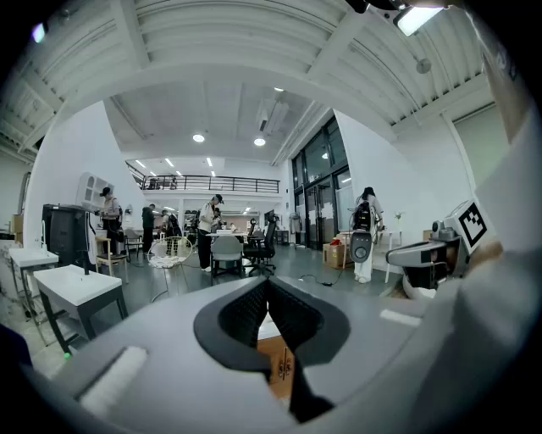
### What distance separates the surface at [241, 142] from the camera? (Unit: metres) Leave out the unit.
5.99

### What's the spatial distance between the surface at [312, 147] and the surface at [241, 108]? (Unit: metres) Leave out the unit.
3.39

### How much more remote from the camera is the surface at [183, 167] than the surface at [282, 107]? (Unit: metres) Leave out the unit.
2.46

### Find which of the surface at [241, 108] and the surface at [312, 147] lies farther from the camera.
surface at [312, 147]

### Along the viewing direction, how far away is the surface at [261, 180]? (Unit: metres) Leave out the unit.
6.55

